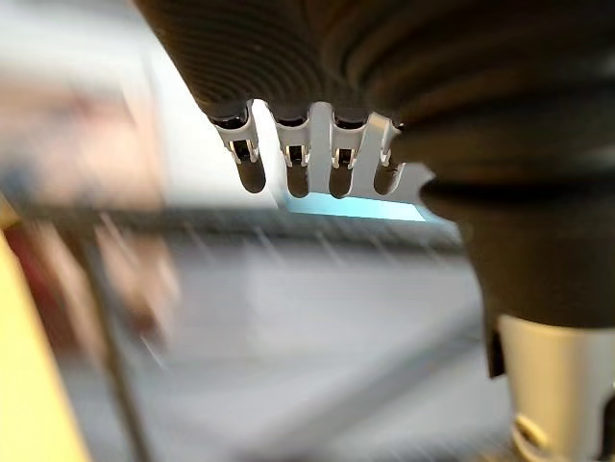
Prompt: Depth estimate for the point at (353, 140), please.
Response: 132 millimeters.

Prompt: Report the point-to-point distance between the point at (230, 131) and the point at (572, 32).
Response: 113 millimeters.

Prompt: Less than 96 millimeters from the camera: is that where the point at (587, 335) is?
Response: Yes.

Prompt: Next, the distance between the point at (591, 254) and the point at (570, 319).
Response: 15 millimeters.

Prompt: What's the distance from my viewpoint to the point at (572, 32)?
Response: 36 millimeters.

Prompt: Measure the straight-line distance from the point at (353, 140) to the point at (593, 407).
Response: 117 millimeters.

